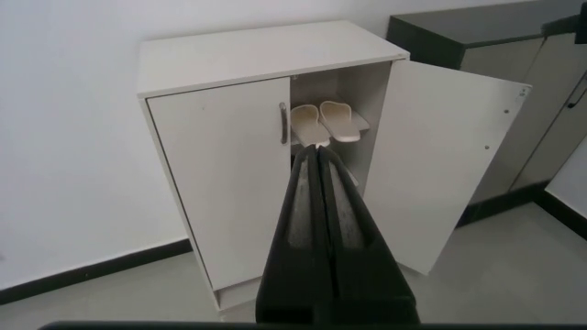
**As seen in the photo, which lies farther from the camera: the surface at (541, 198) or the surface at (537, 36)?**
the surface at (541, 198)

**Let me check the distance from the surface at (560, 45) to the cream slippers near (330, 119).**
0.587m

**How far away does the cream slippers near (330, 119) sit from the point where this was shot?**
0.736m

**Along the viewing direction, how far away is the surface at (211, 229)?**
0.667m

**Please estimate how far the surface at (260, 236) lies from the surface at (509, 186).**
0.968m

